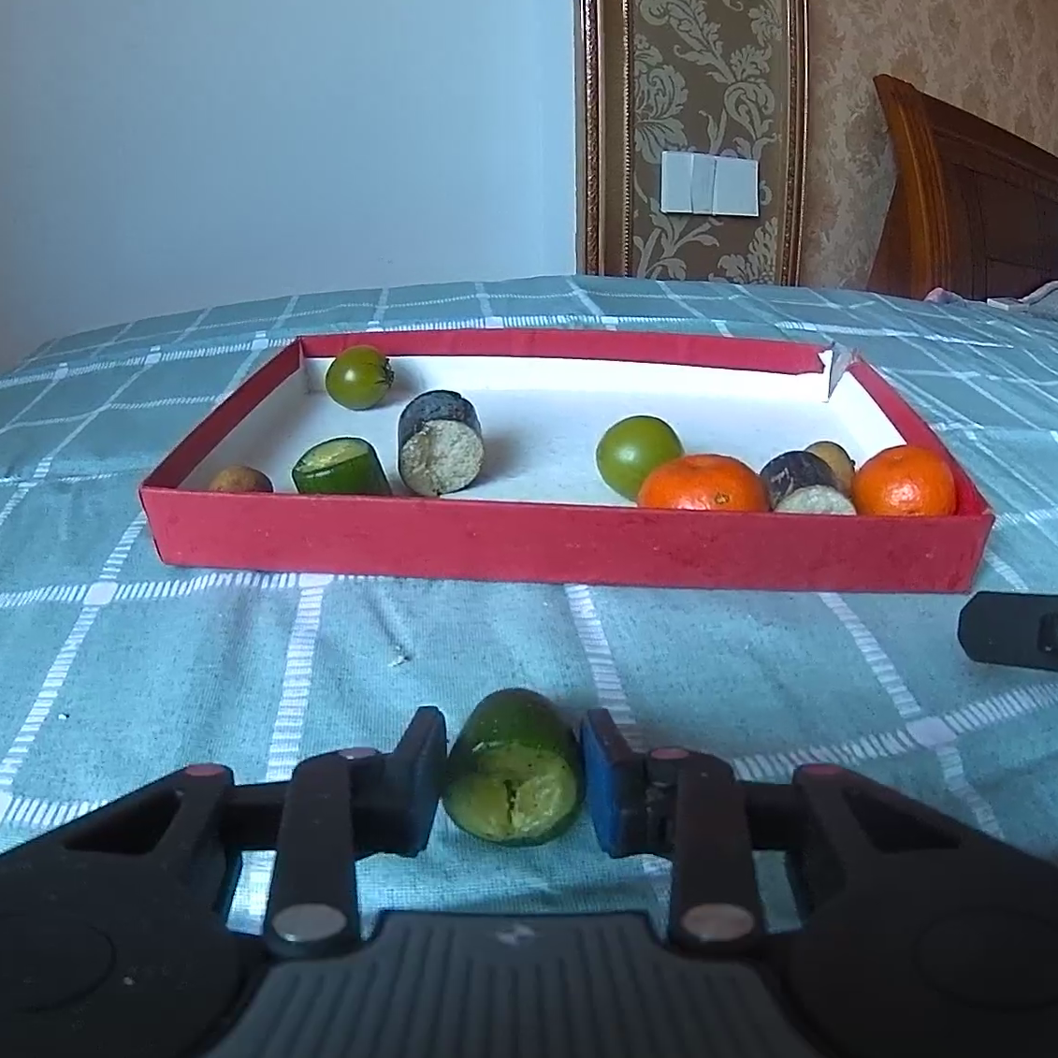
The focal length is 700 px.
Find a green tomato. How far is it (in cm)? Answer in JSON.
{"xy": [360, 376], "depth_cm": 34.8}
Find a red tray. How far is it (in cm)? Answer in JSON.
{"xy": [543, 389], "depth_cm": 38.2}
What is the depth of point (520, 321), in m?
0.515
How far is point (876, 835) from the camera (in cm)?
7.8
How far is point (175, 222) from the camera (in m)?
0.714
